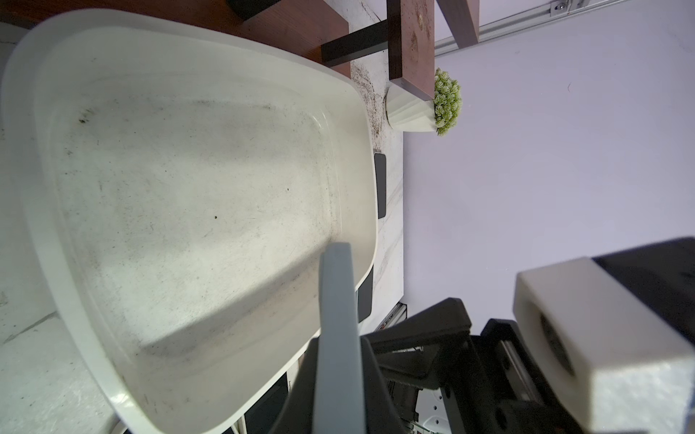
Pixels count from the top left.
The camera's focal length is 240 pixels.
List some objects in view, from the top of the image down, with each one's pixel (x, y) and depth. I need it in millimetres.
1. green potted plant: [405, 111]; 588 mm
2. white plastic tray: [183, 188]; 233 mm

